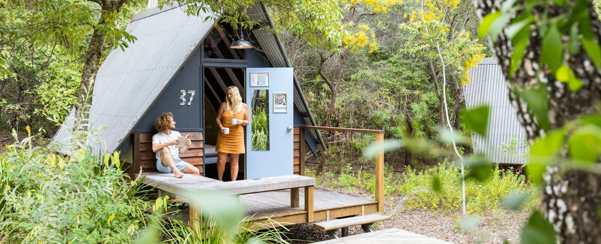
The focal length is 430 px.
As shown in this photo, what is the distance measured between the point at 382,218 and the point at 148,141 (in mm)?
3381

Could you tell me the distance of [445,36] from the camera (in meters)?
7.69

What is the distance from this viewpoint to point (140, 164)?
5.88 meters

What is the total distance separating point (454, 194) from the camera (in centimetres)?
740

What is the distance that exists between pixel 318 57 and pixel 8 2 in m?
7.17

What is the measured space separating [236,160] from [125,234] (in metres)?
2.94

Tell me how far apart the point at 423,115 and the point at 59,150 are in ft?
28.1

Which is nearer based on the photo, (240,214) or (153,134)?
(240,214)

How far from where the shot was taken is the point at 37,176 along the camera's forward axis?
3703 mm

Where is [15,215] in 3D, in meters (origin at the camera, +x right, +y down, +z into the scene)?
(-2.54, 0.83, 3.84)

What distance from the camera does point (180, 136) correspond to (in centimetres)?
557

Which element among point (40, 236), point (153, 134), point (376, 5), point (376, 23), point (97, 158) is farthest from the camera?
point (376, 23)

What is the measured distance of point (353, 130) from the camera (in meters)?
6.42

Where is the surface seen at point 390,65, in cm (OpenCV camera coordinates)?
(235, -148, 1123)

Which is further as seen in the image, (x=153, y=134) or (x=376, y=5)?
(x=376, y=5)

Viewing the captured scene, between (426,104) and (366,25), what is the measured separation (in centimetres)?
270

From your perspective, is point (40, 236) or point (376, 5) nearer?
point (40, 236)

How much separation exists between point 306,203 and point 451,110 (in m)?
7.71

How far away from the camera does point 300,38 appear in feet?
36.1

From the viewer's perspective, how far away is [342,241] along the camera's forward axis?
4.54 meters

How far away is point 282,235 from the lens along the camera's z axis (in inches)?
250

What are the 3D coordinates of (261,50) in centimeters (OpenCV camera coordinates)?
(-62, -113, 678)

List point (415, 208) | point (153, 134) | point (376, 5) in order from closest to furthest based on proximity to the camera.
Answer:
1. point (153, 134)
2. point (415, 208)
3. point (376, 5)
